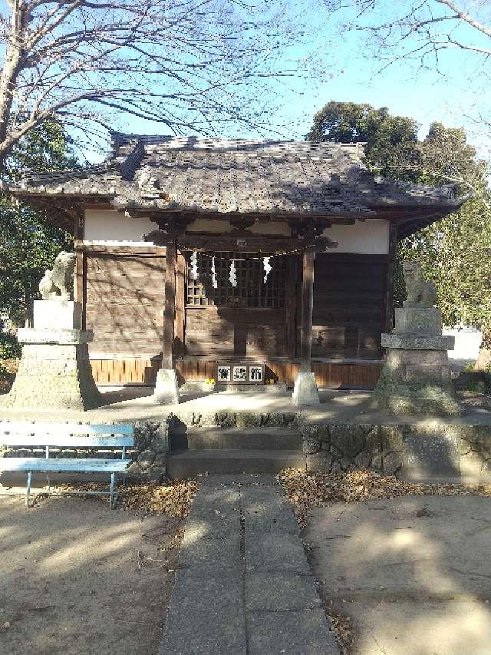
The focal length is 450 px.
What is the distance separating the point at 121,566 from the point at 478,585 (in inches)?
121

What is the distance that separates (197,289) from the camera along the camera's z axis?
1015cm

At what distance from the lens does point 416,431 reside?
6.66 meters

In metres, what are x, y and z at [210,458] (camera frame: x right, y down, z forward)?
(-0.48, 1.81, 6.26)

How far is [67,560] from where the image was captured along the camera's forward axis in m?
4.17

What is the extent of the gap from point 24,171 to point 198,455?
1131 cm

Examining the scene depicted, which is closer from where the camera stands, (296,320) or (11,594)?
(11,594)

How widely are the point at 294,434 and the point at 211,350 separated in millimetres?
3902

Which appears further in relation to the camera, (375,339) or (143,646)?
(375,339)

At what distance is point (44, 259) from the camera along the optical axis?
45.3ft

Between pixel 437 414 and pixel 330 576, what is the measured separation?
4165mm

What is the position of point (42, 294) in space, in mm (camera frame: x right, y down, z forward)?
(-3382, -550, 7539)

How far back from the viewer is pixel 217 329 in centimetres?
1011

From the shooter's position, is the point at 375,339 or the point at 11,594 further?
the point at 375,339

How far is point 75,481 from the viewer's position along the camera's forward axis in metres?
6.07

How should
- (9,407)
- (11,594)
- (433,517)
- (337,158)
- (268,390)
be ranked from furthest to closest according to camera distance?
(337,158) → (268,390) → (9,407) → (433,517) → (11,594)

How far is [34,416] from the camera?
6648 millimetres

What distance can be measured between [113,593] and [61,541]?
1.14 metres

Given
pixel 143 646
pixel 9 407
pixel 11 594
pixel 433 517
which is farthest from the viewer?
pixel 9 407

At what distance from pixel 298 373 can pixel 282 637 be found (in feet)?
17.4

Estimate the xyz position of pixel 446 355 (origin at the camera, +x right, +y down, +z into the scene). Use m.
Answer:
(3.34, 0.46, 7.54)

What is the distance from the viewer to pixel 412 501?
222 inches

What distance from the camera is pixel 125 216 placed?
9.84 m
